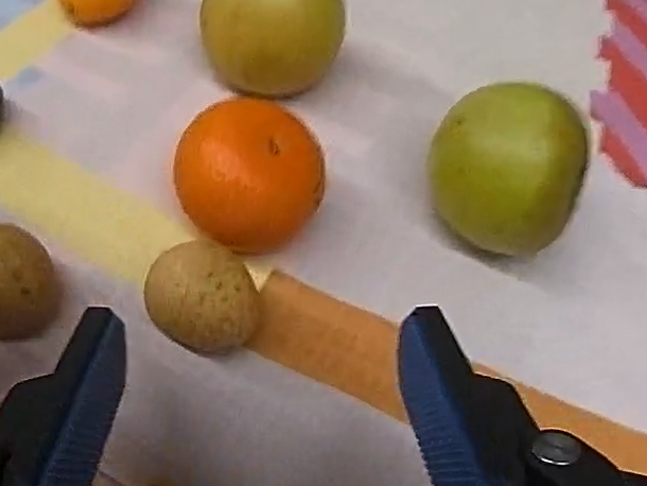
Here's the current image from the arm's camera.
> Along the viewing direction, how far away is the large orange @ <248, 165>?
6.3 in
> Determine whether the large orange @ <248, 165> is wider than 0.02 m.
yes
